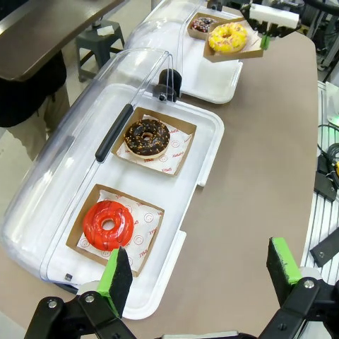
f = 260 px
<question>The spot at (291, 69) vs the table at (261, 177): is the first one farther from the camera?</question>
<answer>yes</answer>
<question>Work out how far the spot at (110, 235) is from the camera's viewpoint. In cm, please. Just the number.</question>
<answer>42.5</answer>
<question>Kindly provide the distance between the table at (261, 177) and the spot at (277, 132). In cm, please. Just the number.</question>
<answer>16.0</answer>
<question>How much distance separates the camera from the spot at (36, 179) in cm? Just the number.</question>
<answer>46.5</answer>
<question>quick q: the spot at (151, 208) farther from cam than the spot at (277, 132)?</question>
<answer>no</answer>
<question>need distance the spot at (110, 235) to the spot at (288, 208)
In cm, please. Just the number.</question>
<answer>40.2</answer>
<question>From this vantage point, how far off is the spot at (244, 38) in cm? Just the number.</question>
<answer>50.4</answer>
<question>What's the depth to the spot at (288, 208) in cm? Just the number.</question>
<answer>55.2</answer>
